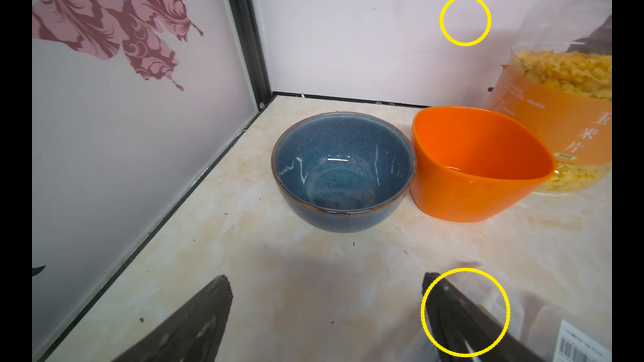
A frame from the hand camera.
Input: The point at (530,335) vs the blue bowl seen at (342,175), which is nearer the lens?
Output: point at (530,335)
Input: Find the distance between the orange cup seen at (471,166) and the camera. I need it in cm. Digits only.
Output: 25
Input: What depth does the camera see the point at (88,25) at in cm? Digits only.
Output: 20
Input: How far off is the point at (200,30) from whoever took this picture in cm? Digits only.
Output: 31
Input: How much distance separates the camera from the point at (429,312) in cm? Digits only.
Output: 9
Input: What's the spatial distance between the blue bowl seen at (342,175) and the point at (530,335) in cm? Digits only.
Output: 19
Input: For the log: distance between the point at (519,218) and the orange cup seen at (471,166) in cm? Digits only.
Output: 7
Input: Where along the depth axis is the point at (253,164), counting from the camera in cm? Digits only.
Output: 29
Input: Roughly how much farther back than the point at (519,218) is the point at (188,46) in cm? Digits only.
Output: 8
